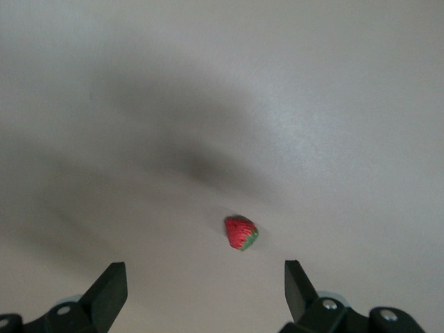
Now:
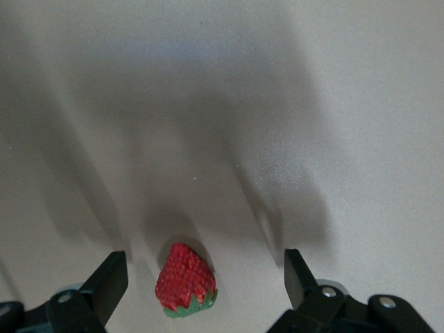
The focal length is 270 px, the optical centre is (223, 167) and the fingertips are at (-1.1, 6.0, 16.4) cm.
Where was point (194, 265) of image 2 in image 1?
[239, 223]
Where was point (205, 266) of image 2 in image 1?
[244, 221]
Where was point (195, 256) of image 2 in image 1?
[237, 220]
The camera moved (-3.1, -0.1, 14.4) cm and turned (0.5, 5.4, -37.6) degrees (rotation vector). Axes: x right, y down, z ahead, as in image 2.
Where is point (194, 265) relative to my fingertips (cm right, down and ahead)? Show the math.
Same point in image 1: (239, 223)
Lens distortion: small
Corrected for the turn = (239, 223) rotated by (-0.5, -5.4, 37.6) degrees = (177, 216)
Shift in y = 216 - 265 = -49 px
Pixels from centre = 216 - 167 = 49 px
Depth = (focal length * move down - pixels from centre * move ahead) / shift = (270 * (-0.1) - 49 * 14.4) / (-49) = (-27 - 705.6) / (-49) = -732.6 / (-49) = 15.0 cm
Right of the camera = (x - centre x) * depth / focal length = (194 - 223) * 15.0 / 270 = -1.6 cm
Down from the camera = (y - centre y) * depth / focal length = (265 - 167) * 15.0 / 270 = 5.4 cm
From the fingertips = (right, down, depth) - fingertips = (-1.6, 5.4, 15.0) - (-1.1, 6.0, 16.4) = (-0.5, -0.6, -1.4) cm
Between the fingers? yes
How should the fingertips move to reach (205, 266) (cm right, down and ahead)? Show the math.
Same point in image 1: (244, 221)
Lens distortion: small
Corrected for the turn = (244, 221) rotated by (-0.5, -5.4, 37.6) degrees = (182, 217)
Shift in y = 217 - 266 = -49 px
Pixels from centre = 217 - 167 = 50 px
Depth = (focal length * move down - pixels from centre * move ahead) / shift = (270 * (-0.1) - 50 * 14.4) / (-49) = (-27 - 720) / (-49) = -747 / (-49) = 15.2 cm
Right of the camera = (x - centre x) * depth / focal length = (205 - 223) * 15.2 / 270 = -1.0 cm
Down from the camera = (y - centre y) * depth / focal length = (266 - 167) * 15.2 / 270 = 5.6 cm
From the fingertips = (right, down, depth) - fingertips = (-1.0, 5.6, 15.2) - (-1.1, 6.0, 16.4) = (0.1, -0.4, -1.2) cm
Between the fingers? yes
